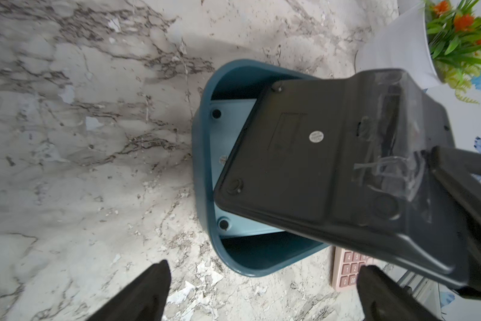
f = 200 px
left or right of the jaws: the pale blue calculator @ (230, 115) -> left
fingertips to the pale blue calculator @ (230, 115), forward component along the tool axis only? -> 0.115 m
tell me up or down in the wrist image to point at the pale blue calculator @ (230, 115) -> up
